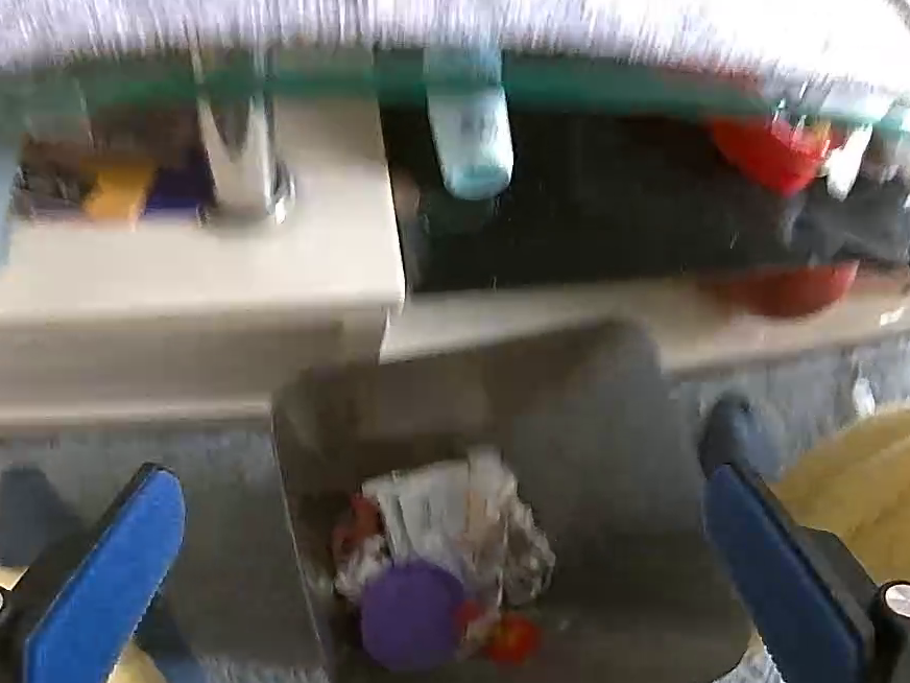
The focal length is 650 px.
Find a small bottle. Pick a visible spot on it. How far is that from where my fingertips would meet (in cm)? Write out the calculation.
Where the fingertips would meet: pixel (449, 454), depth ≈ 13.1 cm
Small bottle: pixel (467, 115), depth ≈ 33.9 cm
Forward = object depth - fingertip depth = 33.9 - 13.1 = 20.8 cm
Right of the fingertips ≈ 0.9 cm
Down from the fingertips ≈ -12.7 cm
Distance = √(forward² + right² + down²) = √(20.8² + 0.9² + (-12.7)²) = 24.4 cm
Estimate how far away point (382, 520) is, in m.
0.423
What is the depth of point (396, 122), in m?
0.373
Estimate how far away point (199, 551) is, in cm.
42.9
